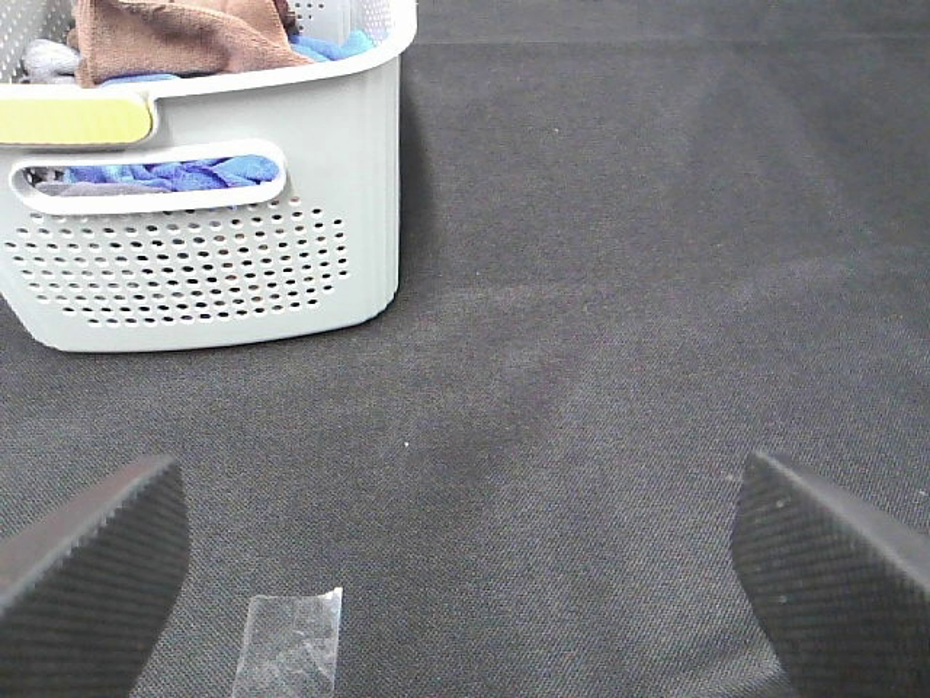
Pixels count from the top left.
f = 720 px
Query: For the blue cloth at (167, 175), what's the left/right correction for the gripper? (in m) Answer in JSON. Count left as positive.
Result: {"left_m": 0.164}
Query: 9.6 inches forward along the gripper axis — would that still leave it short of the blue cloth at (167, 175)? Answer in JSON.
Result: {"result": true}
